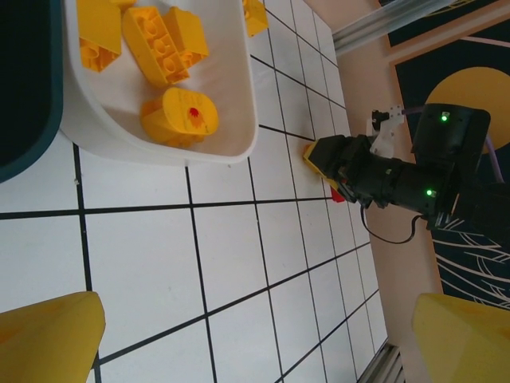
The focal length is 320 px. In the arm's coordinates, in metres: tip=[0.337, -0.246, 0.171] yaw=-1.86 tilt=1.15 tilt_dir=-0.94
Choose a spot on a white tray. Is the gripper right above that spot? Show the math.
White tray: at (232, 135)
Where the gripper would land: (39, 307)
Offset right in the picture: about 0.110 m
Offset up in the picture: about 0.151 m
Picture right, in the arm's axes = (cos(yaw), sin(yaw)) = (cos(-1.86), sin(-1.86)) = (-0.285, -0.958)
Picture up, in the arm's axes = (-sin(yaw), cos(yaw)) = (0.958, -0.285)
Move = offset right * picture right + offset up * picture up = 0.110 * (-0.285, -0.958) + 0.151 * (0.958, -0.285) = (0.113, -0.148) m
New position = tip + move = (0.337, -0.246) + (0.113, -0.148) = (0.450, -0.394) m
Length of the move = sqrt(0.113^2 + (-0.148)^2) = 0.186 m
Lined up (within 0.02 m)? 0.186 >= 0.02, so no
